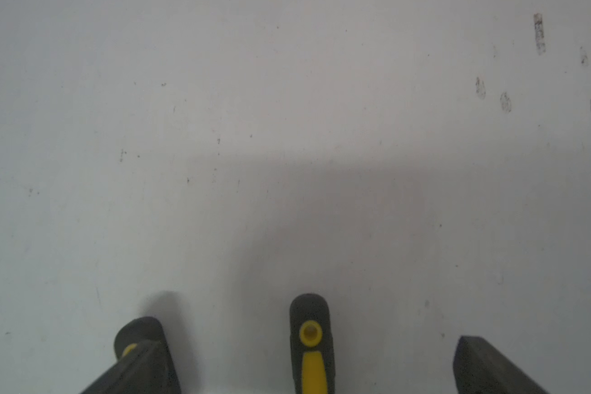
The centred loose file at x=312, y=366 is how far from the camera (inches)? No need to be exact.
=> Estimated at 4 in.
